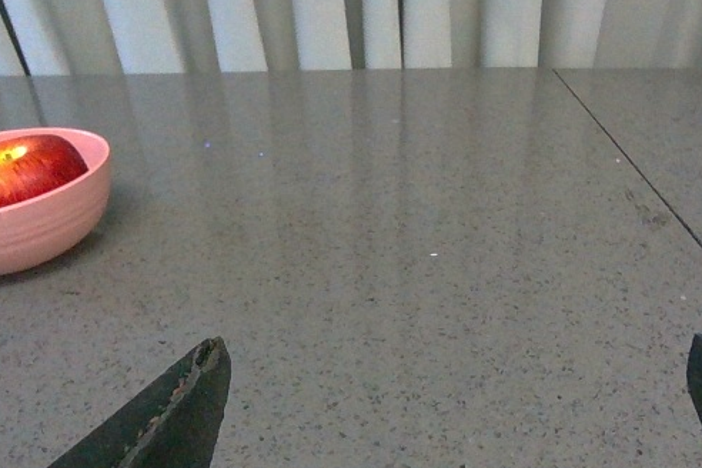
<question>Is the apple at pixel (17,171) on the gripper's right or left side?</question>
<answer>left</answer>
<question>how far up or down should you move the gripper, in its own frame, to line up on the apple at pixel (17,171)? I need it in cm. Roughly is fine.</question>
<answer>down: 7 cm</answer>
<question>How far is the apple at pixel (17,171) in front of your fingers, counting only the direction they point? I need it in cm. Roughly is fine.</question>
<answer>about 22 cm</answer>
